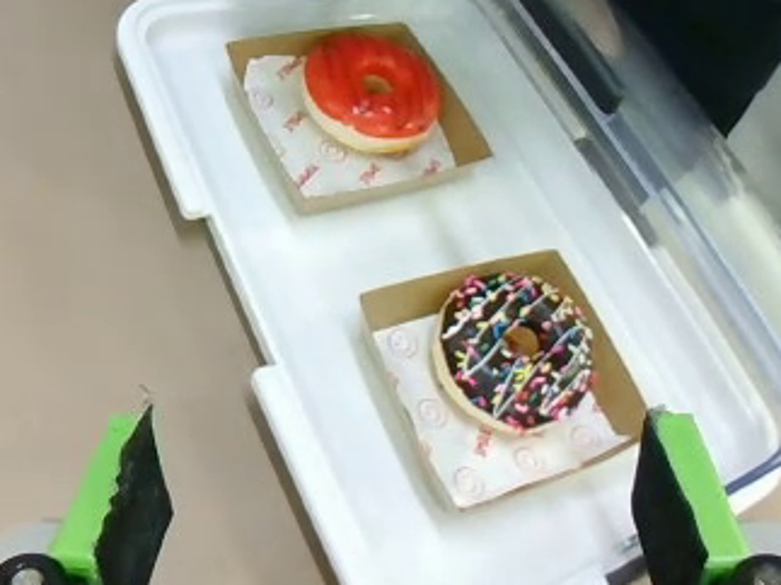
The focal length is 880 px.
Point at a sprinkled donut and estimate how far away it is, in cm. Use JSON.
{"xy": [516, 342], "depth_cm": 47.4}
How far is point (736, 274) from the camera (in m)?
0.35
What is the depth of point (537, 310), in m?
0.49
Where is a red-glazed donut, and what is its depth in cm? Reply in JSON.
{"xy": [371, 93], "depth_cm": 56.9}
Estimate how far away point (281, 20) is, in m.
0.60
